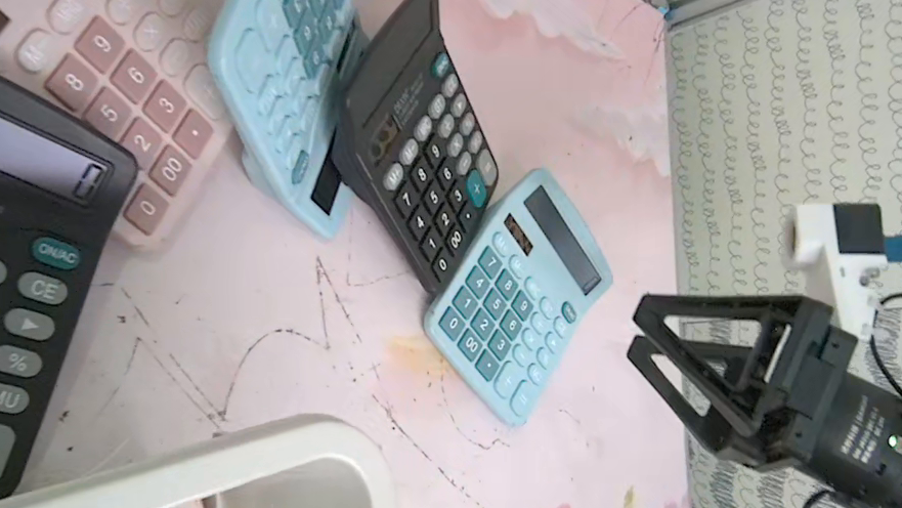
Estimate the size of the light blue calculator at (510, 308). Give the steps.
Physical size ≈ 14.8 cm
Edges: (467, 380), (573, 206)
Size in the image = √((573 - 467)² + (380 - 206)²) = 204 px
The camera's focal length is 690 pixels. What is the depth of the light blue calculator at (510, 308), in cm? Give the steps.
Depth = focal length · physical size / size in the image = 690 · 14.8 / 204 = 50.1 cm
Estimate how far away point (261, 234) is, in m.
0.37
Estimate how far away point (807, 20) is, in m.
0.72
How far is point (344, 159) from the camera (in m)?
0.38
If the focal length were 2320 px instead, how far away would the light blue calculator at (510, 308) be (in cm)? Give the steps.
Depth = focal length · physical size / size in the image = 2320 · 14.8 / 204 = 168.3 cm
